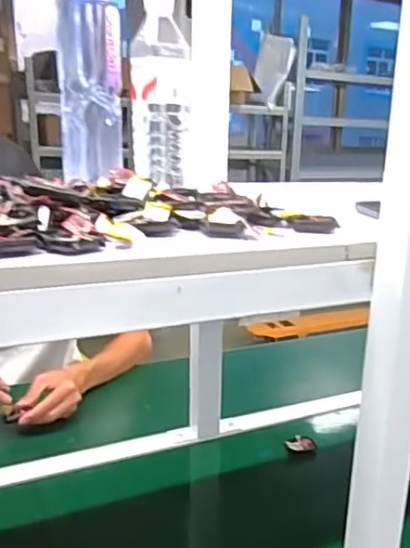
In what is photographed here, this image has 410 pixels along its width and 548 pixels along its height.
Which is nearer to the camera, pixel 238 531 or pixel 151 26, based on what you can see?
pixel 151 26

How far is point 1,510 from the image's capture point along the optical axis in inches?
32.80

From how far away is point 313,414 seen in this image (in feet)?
3.032

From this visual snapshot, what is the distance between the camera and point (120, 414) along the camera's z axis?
1.169 metres

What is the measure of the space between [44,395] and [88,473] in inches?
5.82

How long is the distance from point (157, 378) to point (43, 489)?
0.386 metres

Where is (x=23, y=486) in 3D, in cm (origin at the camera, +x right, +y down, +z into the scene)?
(-25.6, 30.4, 85.7)

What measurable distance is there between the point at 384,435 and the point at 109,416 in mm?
742

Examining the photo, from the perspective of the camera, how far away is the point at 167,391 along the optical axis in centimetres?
123.0

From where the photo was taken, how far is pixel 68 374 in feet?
3.377

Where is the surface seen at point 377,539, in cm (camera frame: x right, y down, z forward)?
(16.6, 25.7, 54.1)

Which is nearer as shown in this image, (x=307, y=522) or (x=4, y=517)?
(x=4, y=517)

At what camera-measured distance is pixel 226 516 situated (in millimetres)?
966

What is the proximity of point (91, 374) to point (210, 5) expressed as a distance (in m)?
0.635

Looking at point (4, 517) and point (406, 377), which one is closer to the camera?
point (406, 377)

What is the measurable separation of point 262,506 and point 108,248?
66.9 centimetres

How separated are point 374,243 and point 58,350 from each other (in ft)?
3.036

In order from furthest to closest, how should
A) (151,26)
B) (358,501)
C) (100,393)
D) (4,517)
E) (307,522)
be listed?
(100,393), (307,522), (4,517), (151,26), (358,501)

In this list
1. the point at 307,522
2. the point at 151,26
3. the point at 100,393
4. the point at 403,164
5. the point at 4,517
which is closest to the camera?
the point at 403,164

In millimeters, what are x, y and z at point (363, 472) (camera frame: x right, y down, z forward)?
(151, 190, 539)

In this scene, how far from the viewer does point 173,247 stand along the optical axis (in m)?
0.466

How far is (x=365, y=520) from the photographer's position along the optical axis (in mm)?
543

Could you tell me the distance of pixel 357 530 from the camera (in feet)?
1.815
